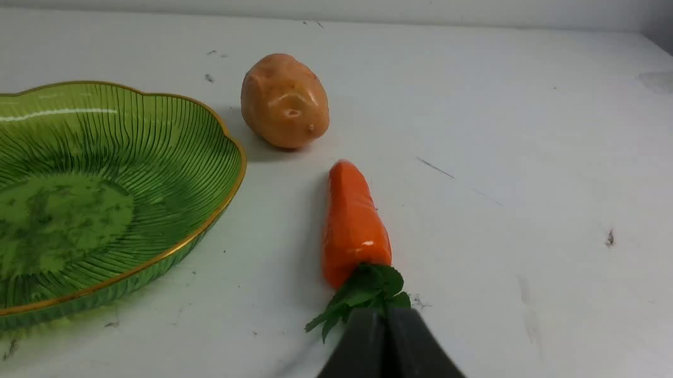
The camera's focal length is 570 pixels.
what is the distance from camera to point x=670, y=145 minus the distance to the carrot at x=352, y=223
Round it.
around 16 centimetres
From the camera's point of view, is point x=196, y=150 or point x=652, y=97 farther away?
point x=652, y=97
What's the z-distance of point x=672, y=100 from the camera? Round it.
around 56 centimetres
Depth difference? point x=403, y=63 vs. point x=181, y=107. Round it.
around 19 centimetres
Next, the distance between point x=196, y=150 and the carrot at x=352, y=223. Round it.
around 15 centimetres
